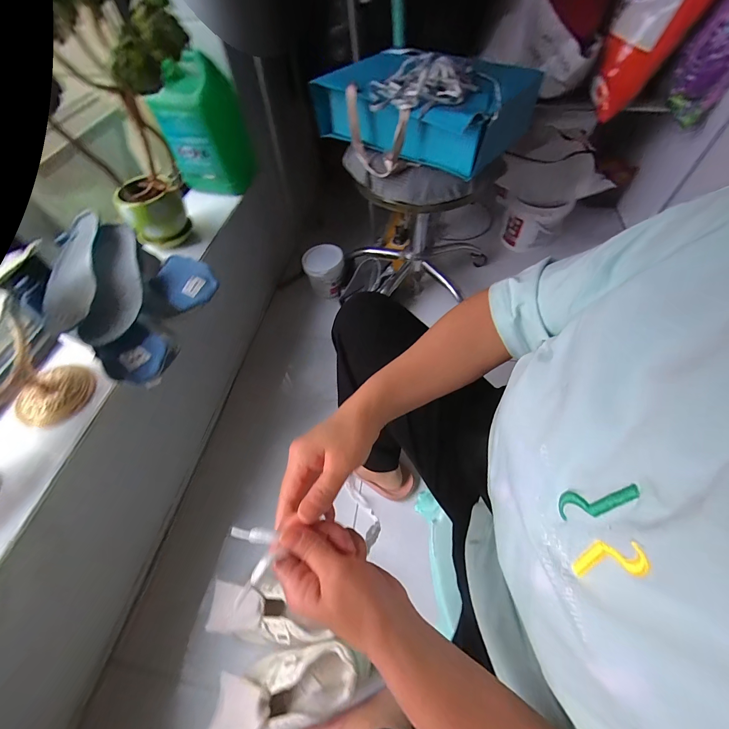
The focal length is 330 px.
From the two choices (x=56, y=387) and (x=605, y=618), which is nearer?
(x=605, y=618)

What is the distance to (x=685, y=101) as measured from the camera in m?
0.870

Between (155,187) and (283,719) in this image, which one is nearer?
(283,719)

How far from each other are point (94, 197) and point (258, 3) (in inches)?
23.50

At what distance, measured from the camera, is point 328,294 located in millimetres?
1063

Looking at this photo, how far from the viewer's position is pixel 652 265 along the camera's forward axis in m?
0.214

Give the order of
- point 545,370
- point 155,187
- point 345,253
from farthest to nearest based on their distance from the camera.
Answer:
point 345,253
point 155,187
point 545,370

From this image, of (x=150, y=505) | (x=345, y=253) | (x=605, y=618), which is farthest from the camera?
(x=345, y=253)

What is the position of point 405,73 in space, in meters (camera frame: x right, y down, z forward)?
(0.077, -0.545, 0.613)

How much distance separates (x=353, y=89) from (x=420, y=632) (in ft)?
2.601

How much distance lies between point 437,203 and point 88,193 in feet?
2.528

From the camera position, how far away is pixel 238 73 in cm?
71.4

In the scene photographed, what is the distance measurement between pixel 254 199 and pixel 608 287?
92.6cm

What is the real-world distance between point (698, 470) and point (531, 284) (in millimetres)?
213

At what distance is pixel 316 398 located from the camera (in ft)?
3.205

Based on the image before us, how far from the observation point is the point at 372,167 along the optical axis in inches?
26.76

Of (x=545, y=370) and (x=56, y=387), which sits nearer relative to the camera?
(x=545, y=370)

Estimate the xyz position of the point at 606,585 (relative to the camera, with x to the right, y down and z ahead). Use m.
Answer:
(0.132, 0.121, 0.178)

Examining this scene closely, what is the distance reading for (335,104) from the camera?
66.2 centimetres

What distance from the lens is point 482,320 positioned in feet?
1.146

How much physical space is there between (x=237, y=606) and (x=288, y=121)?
1.271 m

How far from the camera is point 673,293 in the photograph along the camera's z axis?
198 mm

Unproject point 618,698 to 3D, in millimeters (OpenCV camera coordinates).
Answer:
(131, 173, 169)
